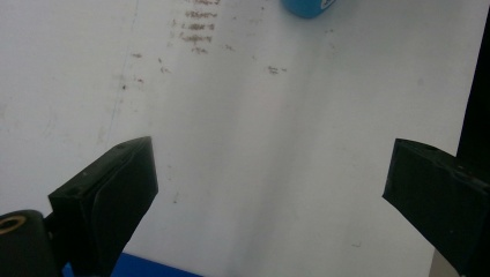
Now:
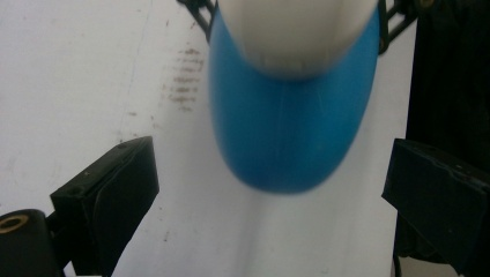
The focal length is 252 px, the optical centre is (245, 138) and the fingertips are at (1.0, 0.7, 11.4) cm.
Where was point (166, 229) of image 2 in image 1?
[176, 189]
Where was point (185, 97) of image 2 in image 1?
[199, 36]
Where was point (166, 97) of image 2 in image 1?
[177, 35]
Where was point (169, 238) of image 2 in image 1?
[179, 200]
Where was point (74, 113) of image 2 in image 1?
[69, 54]
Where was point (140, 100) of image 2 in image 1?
[145, 40]
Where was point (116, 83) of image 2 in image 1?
[117, 17]
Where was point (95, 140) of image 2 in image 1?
[94, 85]
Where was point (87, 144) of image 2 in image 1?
[85, 91]
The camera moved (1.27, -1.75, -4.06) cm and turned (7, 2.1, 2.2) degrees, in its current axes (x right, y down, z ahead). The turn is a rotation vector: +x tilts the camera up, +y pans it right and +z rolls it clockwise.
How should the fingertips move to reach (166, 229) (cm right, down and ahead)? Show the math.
Match in image 1: (176, 189)
Lens distortion: small
Corrected for the turn = (176, 189) rotated by (-7, -2.1, -2.2) degrees = (166, 226)
Shift in y = 226 - 229 = -3 px, too small to triangulate
Depth by eye ≈ 25.5 cm
Right of the camera = (x - centre x) × depth / focal length = (166 - 245) × 25.5 / 252 = -8.0 cm
Down from the camera = (y - centre y) × depth / focal length = (229 - 138) × 25.5 / 252 = 9.2 cm
From the fingertips = (right, down, depth) - fingertips = (-8.0, 9.2, 25.5) - (1.0, 0.7, 11.4) = (-9.0, 8.5, 14.1) cm
Between the fingers? no
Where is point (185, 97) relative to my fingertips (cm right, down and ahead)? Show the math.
Match in image 1: (199, 36)
Lens distortion: small
Corrected for the turn = (199, 36) rotated by (-7, -2.1, -2.2) degrees = (188, 72)
Shift in y = 72 - 97 = -25 px
Pixels from centre = 72 - 138 = -66 px
Depth = (focal length × move down - pixels from centre × move ahead) / shift = (252 × (-1.75) - (-66) × (-4.06)) / (-25) = (-441 - 267.96) / (-25) = -708.96 / (-25) = 28.4 cm
Right of the camera = (x - centre x) × depth / focal length = (185 - 245) × 28.4 / 252 = -6.8 cm
Down from the camera = (y - centre y) × depth / focal length = (97 - 138) × 28.4 / 252 = -4.6 cm
From the fingertips = (right, down, depth) - fingertips = (-6.8, -4.6, 28.4) - (1.0, 0.7, 11.4) = (-7.8, -5.3, 17.0) cm
Between the fingers? no
